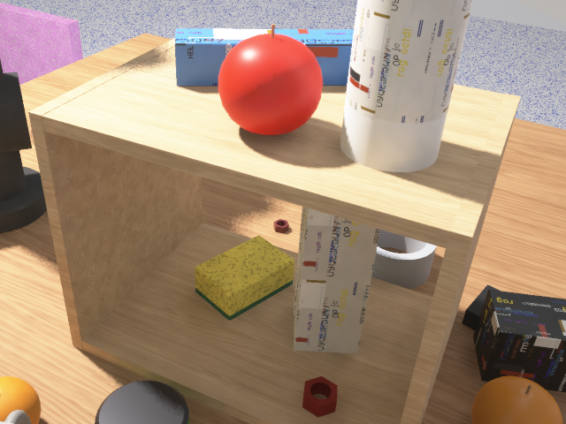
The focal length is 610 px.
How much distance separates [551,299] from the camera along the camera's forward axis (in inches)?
26.08

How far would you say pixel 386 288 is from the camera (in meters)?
0.75

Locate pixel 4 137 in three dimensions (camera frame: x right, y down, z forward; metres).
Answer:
(-0.356, -0.096, 0.767)

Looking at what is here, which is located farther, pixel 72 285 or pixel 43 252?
pixel 43 252

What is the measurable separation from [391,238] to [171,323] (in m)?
0.33

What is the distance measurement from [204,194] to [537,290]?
0.48m

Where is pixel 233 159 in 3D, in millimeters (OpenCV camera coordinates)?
(-38, -40, 458)

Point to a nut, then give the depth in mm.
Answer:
(317, 404), 581 mm

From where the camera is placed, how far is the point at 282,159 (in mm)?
462

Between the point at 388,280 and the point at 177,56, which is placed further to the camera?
the point at 388,280

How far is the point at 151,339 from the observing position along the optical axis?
657 mm

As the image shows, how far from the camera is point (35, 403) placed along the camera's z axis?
0.55 m

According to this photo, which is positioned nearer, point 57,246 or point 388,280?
point 57,246

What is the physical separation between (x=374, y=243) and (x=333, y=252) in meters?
0.04

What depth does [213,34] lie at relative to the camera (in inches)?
22.40

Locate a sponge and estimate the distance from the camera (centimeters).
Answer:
(244,276), 69.4 centimeters

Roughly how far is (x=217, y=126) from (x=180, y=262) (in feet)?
1.01

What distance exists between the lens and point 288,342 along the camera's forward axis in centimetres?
66.8

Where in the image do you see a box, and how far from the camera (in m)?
(550, 342), 0.616 m

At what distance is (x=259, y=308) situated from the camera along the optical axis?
2.325ft
